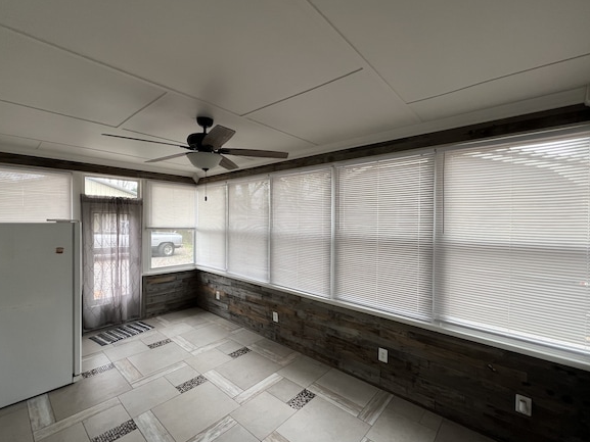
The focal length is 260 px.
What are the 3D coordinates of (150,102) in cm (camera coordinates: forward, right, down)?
(190, -106, -87)

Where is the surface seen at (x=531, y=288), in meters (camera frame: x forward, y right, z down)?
(1.86, 1.72, 0.49)

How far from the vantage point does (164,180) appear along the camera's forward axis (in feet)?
15.1

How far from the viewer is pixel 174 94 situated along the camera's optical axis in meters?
1.77

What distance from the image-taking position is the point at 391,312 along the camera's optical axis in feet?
8.29

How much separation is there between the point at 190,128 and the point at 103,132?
962 mm

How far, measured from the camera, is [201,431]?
2.06m

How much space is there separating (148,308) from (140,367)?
164cm

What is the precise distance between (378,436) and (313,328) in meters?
1.26

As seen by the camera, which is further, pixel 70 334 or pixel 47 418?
pixel 70 334

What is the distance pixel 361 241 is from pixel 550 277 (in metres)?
1.45

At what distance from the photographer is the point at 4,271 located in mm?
2348

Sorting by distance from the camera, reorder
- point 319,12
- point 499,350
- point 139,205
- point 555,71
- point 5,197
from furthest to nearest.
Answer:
point 139,205, point 5,197, point 499,350, point 555,71, point 319,12

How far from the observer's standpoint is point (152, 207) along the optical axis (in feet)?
14.7

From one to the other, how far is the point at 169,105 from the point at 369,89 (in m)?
1.46

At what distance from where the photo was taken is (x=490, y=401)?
2.00 meters

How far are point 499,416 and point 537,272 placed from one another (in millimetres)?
1163

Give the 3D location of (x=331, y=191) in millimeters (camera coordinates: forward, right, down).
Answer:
(2972, 425, -342)

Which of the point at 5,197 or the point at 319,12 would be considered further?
the point at 5,197

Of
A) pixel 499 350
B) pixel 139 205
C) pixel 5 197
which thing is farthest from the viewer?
pixel 139 205

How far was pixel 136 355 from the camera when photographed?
3204 millimetres

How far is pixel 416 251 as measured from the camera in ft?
7.79

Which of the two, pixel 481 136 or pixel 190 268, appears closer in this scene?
pixel 481 136
